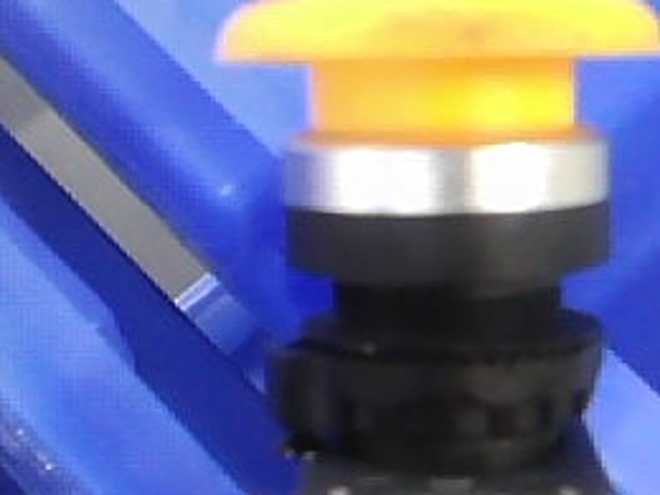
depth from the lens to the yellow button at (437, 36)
Somewhere near 0.101 metres.
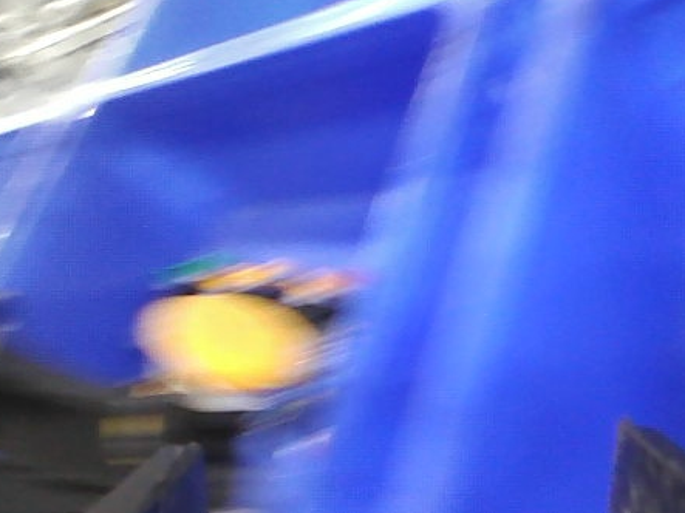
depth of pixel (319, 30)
Somewhere near 0.441 metres.
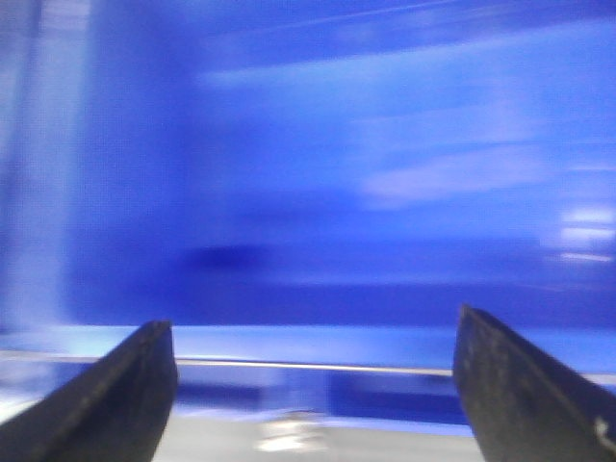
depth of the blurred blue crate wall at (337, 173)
Somewhere near 0.380 metres.
